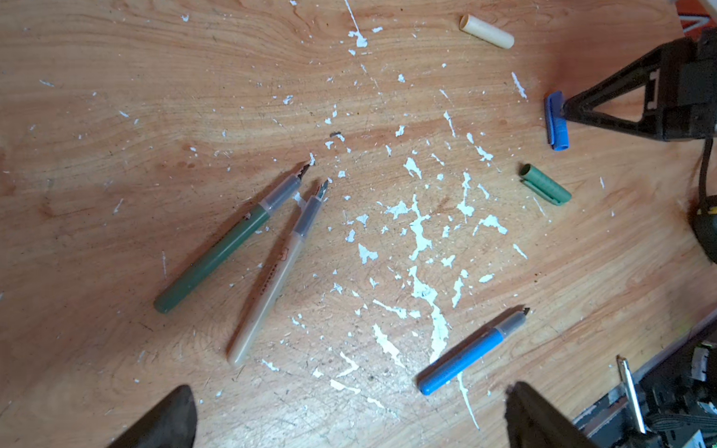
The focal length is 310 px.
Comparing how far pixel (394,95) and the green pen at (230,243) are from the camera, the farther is pixel (394,95).
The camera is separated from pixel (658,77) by 246 millimetres.
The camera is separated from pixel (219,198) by 200 millimetres.
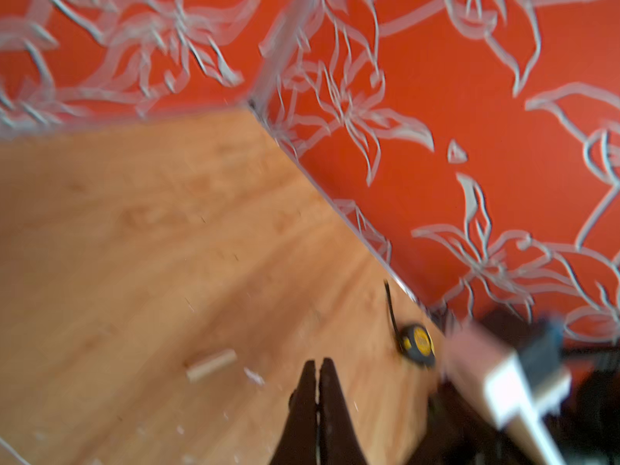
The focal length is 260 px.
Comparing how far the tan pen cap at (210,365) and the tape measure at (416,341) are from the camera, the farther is the tape measure.
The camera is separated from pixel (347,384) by 412 millimetres.
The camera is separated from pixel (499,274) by 582 millimetres.
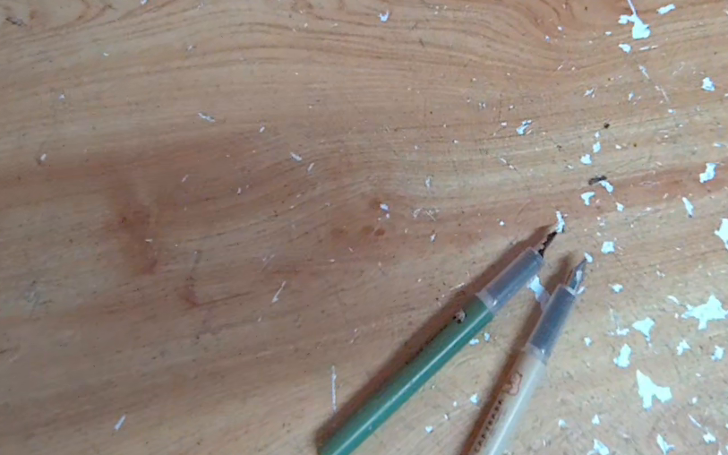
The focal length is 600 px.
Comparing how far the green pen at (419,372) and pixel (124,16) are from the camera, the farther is pixel (124,16).
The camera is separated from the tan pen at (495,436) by 235 millimetres.
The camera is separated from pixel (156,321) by 251 millimetres.
